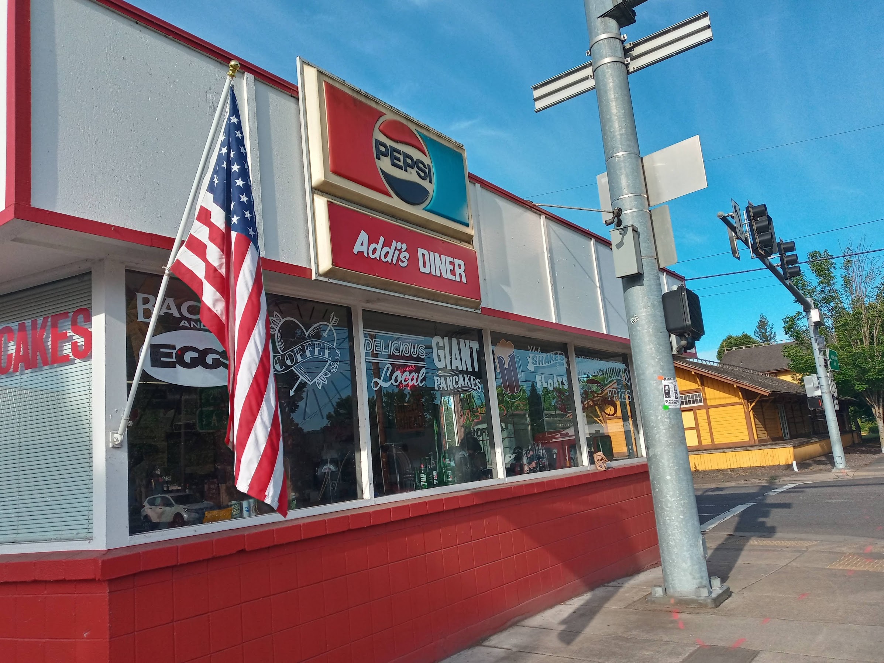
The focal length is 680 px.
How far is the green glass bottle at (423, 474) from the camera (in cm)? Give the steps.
Opposite edges: (423, 457), (423, 489)
Real size ~ 30.7 cm
Size in the image = 489 - 457 = 32 px
Depth = focal length * real size / size in the image = 680 * 30.7 / 32 = 652.4 cm
